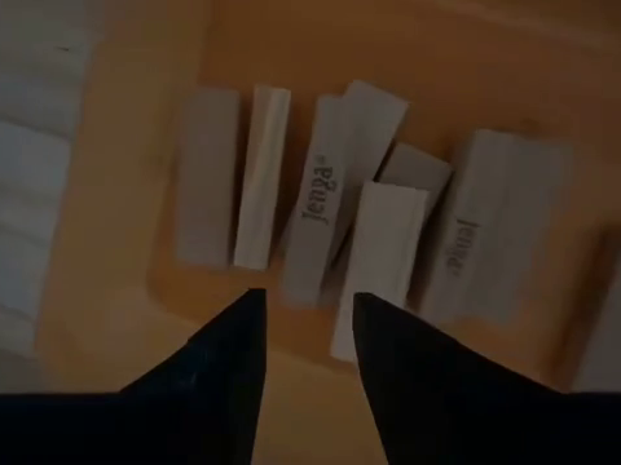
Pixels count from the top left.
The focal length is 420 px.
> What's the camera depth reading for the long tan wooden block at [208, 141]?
6.9 inches
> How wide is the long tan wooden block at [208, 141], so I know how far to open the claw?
1.0 inches
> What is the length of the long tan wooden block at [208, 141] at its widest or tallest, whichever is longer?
3.0 inches
